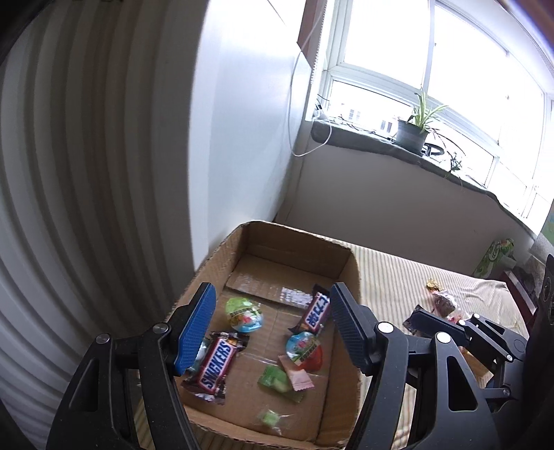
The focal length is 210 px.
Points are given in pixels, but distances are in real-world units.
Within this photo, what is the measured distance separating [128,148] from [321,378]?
0.300 metres

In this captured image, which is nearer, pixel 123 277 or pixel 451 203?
pixel 123 277

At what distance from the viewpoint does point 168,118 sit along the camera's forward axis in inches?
5.08

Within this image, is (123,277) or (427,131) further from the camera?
(427,131)

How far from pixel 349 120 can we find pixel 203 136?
142.2cm

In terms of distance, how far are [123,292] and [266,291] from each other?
0.223 metres

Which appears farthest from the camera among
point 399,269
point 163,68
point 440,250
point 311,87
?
point 440,250

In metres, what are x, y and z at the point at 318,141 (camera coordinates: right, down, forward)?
(0.160, -0.314, 0.696)

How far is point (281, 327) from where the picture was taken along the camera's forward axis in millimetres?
233

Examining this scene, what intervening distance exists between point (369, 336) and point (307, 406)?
0.154 metres

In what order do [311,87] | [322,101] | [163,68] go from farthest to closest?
[322,101] → [311,87] → [163,68]

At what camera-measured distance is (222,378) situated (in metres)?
0.154

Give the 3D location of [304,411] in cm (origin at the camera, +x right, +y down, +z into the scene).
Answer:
(3.0, 17.3, 14.8)

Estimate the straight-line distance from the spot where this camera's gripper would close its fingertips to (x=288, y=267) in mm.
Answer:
193

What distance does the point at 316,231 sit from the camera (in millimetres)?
879

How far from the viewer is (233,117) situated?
208 mm

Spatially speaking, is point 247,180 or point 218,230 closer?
point 218,230

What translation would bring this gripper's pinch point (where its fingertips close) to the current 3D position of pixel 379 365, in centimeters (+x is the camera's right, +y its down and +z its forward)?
(3.7, 1.2, -7.4)

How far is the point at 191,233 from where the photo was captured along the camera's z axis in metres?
0.185

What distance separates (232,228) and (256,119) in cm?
16.7

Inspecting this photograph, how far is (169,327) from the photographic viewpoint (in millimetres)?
73

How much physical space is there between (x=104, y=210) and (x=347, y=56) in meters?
1.577

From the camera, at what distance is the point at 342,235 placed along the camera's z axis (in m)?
0.852

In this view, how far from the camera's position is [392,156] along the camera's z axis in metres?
0.648

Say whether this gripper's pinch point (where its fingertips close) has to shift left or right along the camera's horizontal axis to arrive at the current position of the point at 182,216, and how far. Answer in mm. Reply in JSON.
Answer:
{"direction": "left", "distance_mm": 78}

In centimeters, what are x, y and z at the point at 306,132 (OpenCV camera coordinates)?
(11.6, -34.7, 69.1)

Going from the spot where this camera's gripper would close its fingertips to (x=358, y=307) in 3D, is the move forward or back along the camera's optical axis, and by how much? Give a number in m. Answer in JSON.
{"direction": "back", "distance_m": 0.040}
